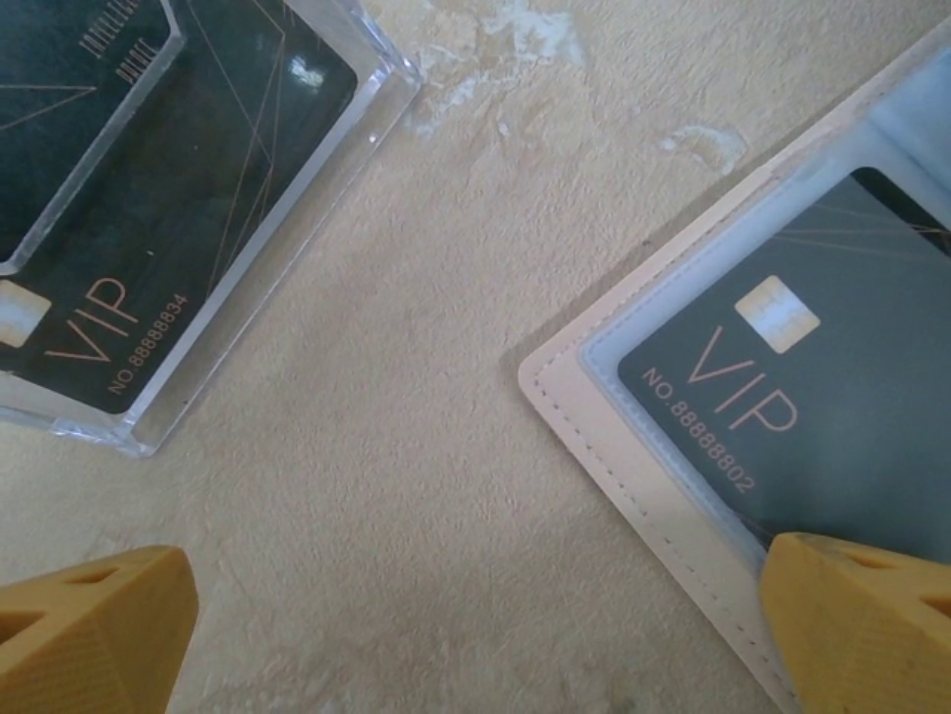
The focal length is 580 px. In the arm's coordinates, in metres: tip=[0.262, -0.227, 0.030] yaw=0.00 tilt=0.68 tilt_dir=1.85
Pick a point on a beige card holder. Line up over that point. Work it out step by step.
Beige card holder: pixel (624, 460)
Where the gripper would land: (492, 551)
Offset right in the image ≈ 0.025 m
Offset up in the image ≈ 0.017 m
Image right, in the arm's axes = (cos(yaw), sin(yaw)) = (cos(0.00), sin(0.00)) = (1.000, 0.000)
Image up, in the arm's axes = (-sin(yaw), cos(yaw)) = (0.000, 1.000)
Move = offset right * image right + offset up * image up = 0.025 * (1.000, 0.000) + 0.017 * (0.000, 1.000) = (0.025, 0.017) m
Goal = tip + move = (0.262, -0.227) + (0.025, 0.017) = (0.287, -0.210) m
Distance to move = sqrt(0.025^2 + 0.017^2) = 0.030 m
Lined up already (within 0.02 m)? 0.030 >= 0.02, so no
